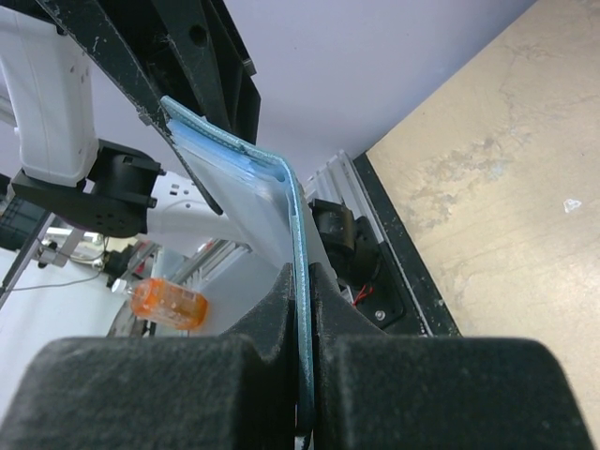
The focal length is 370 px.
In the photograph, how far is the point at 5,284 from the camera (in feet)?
3.220

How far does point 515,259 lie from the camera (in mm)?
427

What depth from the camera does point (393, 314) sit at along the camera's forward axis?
19.71 inches

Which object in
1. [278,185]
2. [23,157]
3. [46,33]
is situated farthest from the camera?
[23,157]

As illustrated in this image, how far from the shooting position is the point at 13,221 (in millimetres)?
2698

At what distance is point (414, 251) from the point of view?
0.539 meters

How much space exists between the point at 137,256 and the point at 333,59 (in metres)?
1.315

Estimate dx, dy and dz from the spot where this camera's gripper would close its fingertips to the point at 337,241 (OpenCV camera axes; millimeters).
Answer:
(41, -1, 318)

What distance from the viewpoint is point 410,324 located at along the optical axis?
0.481 meters

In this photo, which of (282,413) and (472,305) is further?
(472,305)

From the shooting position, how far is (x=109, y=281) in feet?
5.441

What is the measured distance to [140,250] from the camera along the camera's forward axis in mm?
1593

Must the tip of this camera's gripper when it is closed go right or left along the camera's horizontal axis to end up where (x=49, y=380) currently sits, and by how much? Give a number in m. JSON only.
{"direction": "left", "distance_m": 0.021}

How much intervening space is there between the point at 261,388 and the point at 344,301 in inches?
2.23

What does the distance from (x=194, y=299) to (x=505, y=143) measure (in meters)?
0.692

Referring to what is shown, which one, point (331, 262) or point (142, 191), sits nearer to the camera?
point (142, 191)

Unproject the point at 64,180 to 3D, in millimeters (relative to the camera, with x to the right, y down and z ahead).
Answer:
(-241, -49, 362)

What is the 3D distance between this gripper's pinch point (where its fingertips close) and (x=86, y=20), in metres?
0.144

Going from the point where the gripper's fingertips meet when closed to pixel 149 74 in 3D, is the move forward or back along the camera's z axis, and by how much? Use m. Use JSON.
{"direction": "forward", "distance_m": 0.028}

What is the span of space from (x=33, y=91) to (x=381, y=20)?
0.495 metres

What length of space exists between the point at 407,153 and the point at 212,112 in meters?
0.516

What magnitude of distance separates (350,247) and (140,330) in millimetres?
1368

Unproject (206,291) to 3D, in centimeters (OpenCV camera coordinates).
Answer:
(-25.1, 15.4, 92.6)

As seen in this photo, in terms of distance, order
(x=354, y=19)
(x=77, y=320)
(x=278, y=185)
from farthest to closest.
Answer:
(x=77, y=320), (x=354, y=19), (x=278, y=185)

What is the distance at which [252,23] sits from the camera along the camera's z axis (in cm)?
55.8

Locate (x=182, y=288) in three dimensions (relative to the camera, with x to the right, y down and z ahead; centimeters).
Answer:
(-28.2, 13.3, 83.6)

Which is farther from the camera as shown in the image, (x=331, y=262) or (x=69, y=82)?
(x=331, y=262)
